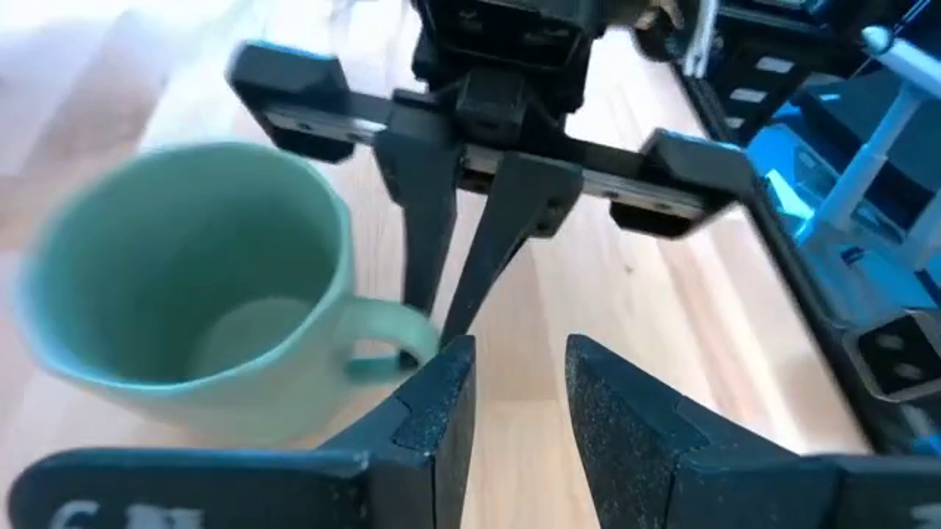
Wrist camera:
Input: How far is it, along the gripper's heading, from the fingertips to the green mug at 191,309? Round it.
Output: 7 centimeters
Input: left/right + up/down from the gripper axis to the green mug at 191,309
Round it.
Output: left by 12 centimeters, then down by 2 centimeters
